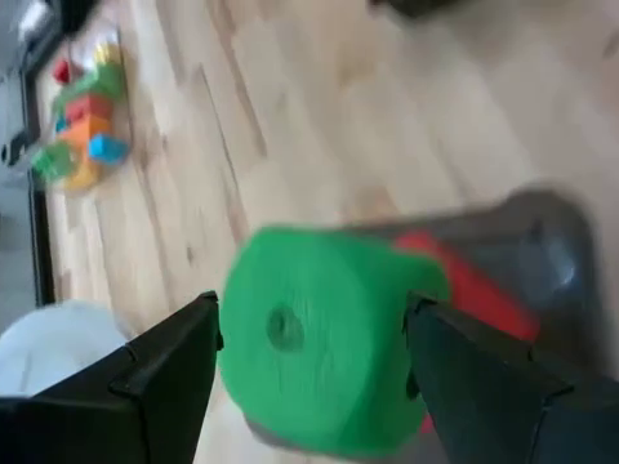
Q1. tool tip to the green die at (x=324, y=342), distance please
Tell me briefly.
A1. 1.4 in.

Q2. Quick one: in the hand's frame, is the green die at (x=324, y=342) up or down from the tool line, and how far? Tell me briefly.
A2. Shift 1.1 in down.

